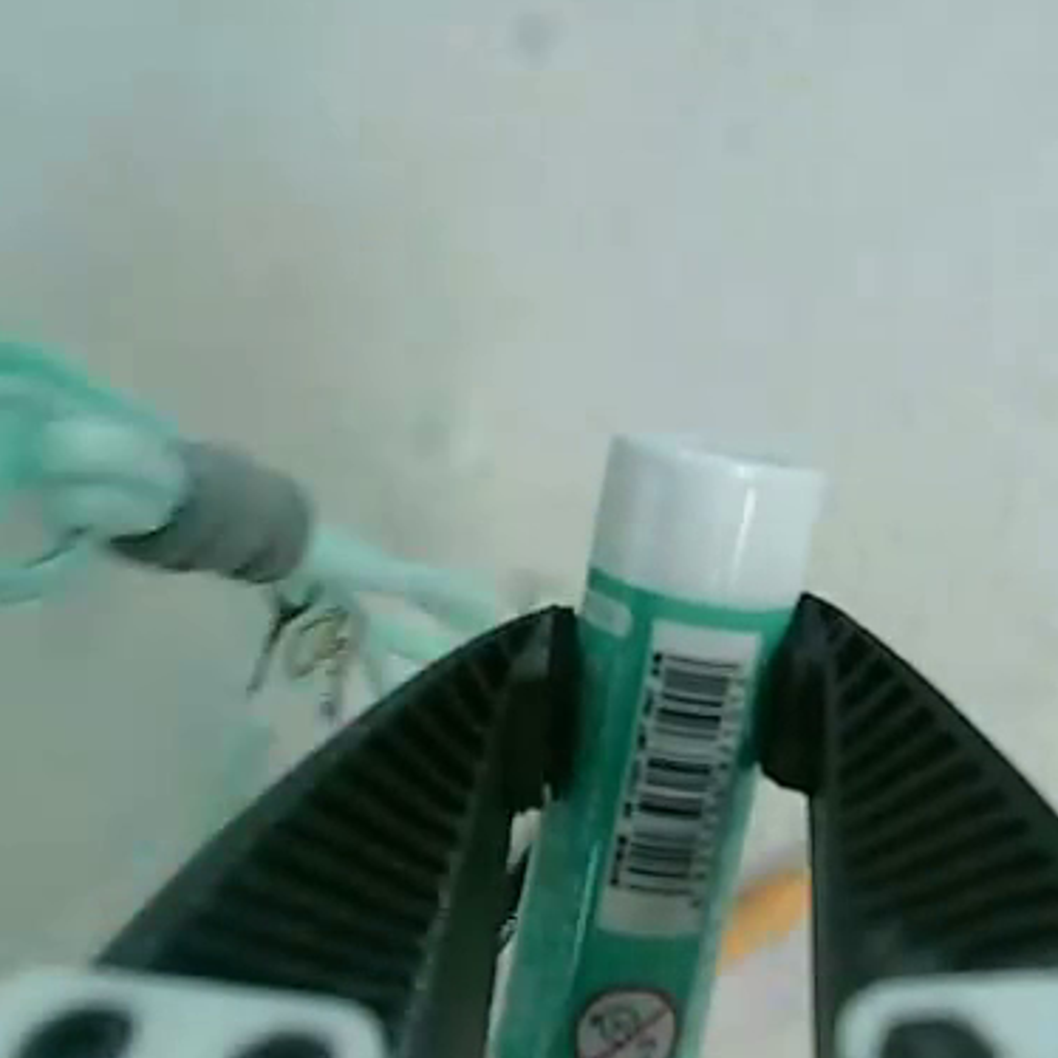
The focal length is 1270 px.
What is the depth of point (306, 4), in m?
0.362
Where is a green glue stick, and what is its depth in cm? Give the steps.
Pixel: (671, 801)
Edge pixels: (572, 769), (752, 806)
Size in pixels = sqrt((752 - 572)^2 + (806 - 769)^2) = 184 px
Actual size: about 1.9 cm
Distance from the camera = focal length * actual size / size in pixels = 1270 * 1.9 / 184 = 13.1 cm
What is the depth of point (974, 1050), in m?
0.076
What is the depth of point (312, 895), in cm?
9.2
